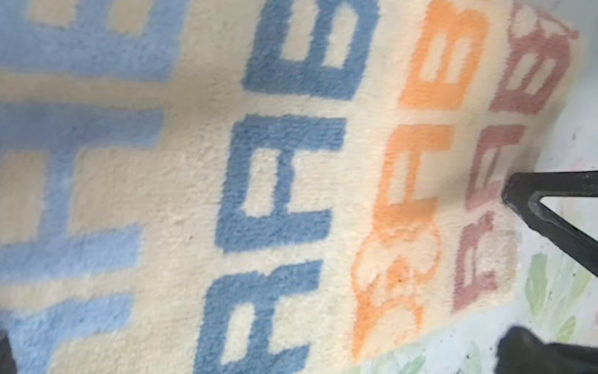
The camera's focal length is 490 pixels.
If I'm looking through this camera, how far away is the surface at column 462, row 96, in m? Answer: 0.186 meters
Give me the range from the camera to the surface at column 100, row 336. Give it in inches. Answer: 5.0 inches
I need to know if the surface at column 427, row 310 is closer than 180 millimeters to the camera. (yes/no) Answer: no
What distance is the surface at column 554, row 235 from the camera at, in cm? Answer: 24.9 centimeters
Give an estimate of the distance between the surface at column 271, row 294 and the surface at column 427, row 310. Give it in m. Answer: 0.096 meters
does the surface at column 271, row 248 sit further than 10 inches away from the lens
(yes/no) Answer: no
